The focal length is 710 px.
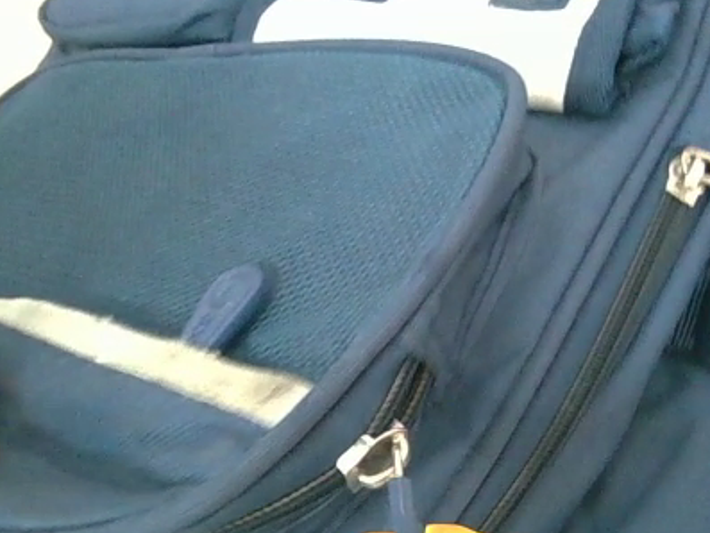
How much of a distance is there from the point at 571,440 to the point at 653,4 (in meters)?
0.12

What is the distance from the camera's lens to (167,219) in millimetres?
171

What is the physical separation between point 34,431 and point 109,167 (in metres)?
0.08

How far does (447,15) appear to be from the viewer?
8.39 inches

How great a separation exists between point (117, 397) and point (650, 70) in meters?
0.15

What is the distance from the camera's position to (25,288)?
175mm

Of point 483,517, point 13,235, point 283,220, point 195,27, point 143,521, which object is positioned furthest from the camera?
point 195,27

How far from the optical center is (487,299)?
13.8 centimetres

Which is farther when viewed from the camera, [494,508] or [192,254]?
[192,254]

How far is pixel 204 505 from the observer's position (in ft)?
0.35

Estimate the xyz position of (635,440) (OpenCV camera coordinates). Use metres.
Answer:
(0.064, 0.040, 0.154)

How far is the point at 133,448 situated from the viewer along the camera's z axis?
0.13 m

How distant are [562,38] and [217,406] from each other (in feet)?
0.44

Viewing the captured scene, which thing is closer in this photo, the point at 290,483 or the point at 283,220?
the point at 290,483

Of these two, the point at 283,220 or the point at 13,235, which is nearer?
the point at 283,220

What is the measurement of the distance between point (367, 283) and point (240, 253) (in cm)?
3.5

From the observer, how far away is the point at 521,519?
13.1 cm

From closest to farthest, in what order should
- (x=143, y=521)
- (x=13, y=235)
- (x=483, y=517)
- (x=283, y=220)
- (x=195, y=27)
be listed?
(x=143, y=521)
(x=483, y=517)
(x=283, y=220)
(x=13, y=235)
(x=195, y=27)

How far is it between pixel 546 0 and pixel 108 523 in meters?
0.17

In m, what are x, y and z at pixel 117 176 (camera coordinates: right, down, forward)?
(-0.061, -0.023, 0.189)

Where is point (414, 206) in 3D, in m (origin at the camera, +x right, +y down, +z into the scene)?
(0.012, -0.012, 0.139)

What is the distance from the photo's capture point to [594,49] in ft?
0.59

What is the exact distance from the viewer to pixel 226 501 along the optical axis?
107mm
